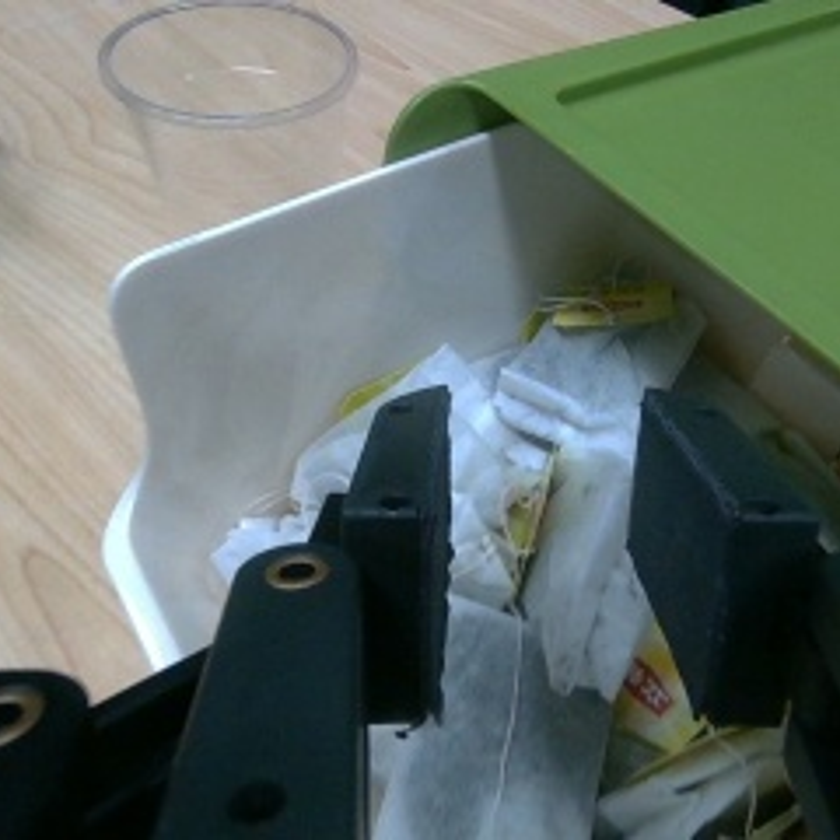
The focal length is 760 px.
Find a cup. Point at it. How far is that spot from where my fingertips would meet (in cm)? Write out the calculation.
Where the fingertips would meet: pixel (527, 463), depth ~ 11.2 cm
Cup: pixel (229, 71), depth ~ 24.4 cm
Ahead = object depth - fingertip depth = 24.4 - 11.2 = 13.2 cm
Right of the fingertips ~ -8.6 cm
Down from the fingertips ~ -11.9 cm
Straight-line distance = sqrt(ahead**2 + right**2 + down**2) = sqrt(13.2**2 + (-8.6)**2 + (-11.9)**2) = 19.7 cm
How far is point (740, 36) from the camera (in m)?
0.169
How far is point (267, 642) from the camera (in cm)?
6.1
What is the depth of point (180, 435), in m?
0.164
